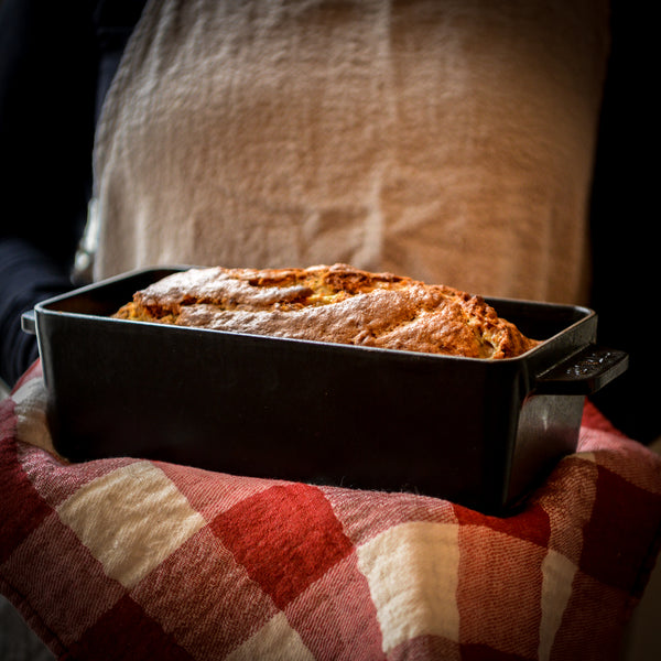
straight-line distance the pan handle at (583, 371) to the baked bread loaf at (332, 311): 13.4 cm.
the black loaf pan at (318, 399) distance from viewpoint: 54.0 cm.
the pan handle at (583, 371) observed depth: 53.2 cm.
the spot at pixel (424, 361)/the spot at pixel (159, 292) farther from lens: The spot at pixel (159, 292).
